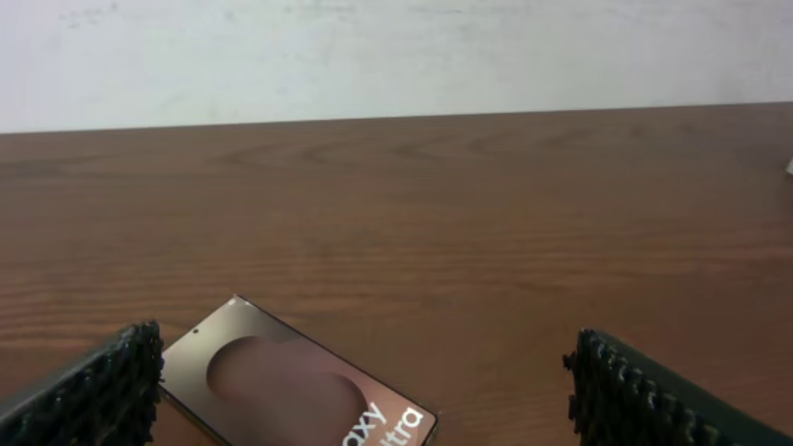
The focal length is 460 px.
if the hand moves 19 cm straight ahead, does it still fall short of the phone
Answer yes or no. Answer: No.
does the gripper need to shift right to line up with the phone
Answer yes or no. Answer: No.
